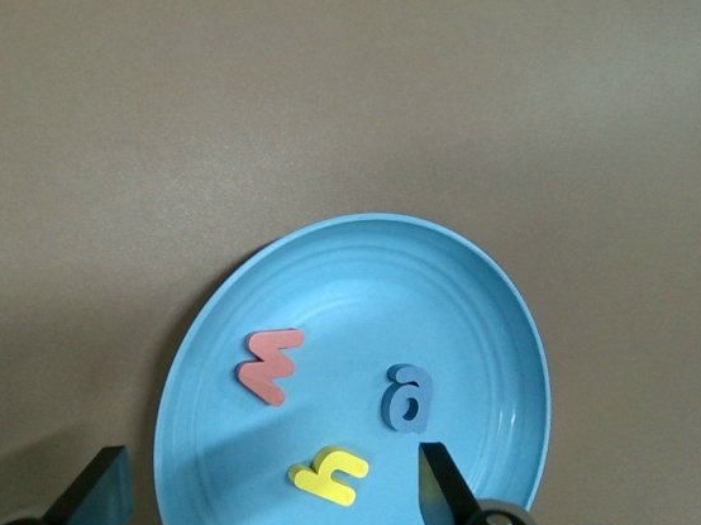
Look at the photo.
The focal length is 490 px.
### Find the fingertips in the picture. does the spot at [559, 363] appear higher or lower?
Higher.

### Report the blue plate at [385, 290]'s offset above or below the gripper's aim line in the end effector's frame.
Up 4.2 cm.

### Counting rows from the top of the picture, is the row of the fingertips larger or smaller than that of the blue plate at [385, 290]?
Larger.

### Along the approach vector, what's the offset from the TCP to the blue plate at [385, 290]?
8.2 cm.

